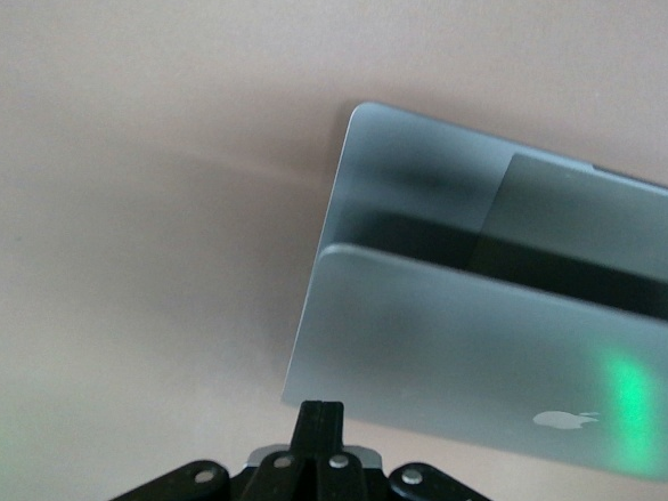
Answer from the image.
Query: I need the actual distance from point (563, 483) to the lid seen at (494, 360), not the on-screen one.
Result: 0.179m
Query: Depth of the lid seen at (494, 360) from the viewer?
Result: 0.250m
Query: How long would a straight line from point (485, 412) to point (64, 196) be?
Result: 0.291m
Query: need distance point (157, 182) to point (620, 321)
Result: 0.261m
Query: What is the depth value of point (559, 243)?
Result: 0.244m
